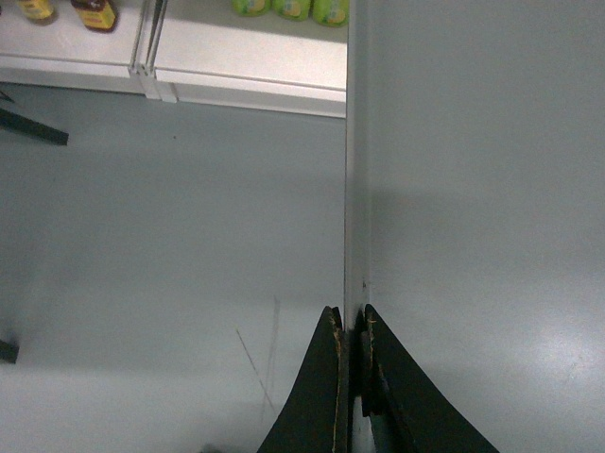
- the low shelf board at pixel column 237, row 70 camera distance: 920 mm
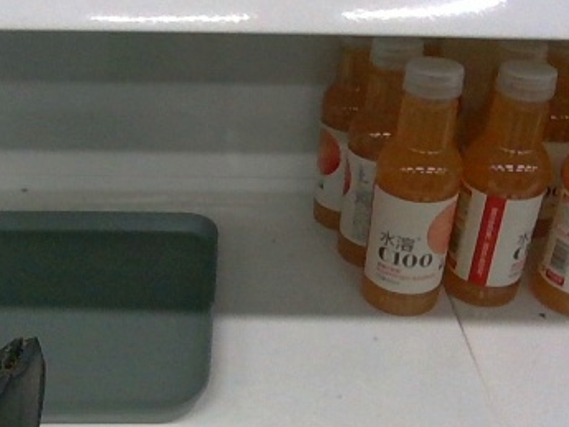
- pixel column 208, row 12 camera distance: 252 mm
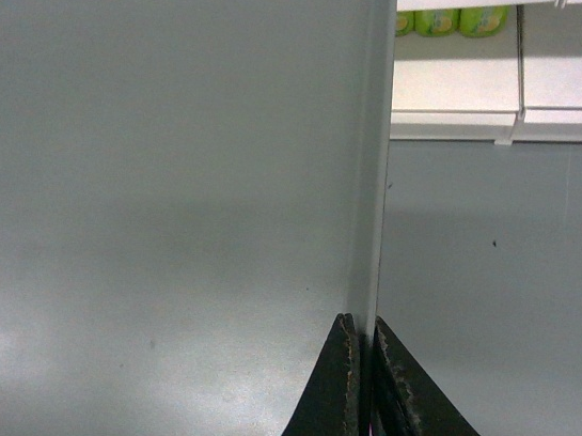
- pixel column 140, row 199 camera distance: 129 mm
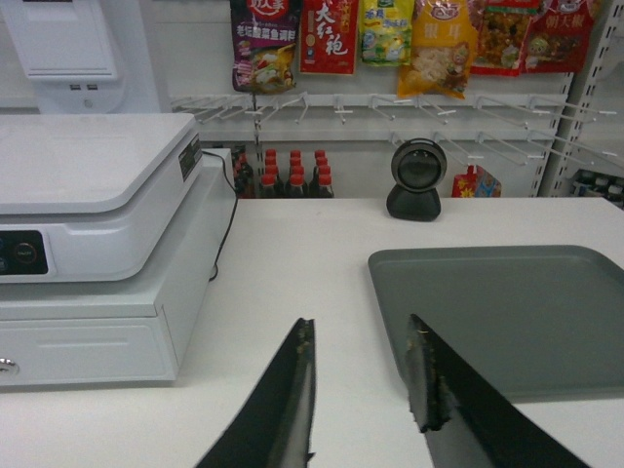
- the white cash register at pixel column 93, row 235 camera distance: 299 mm
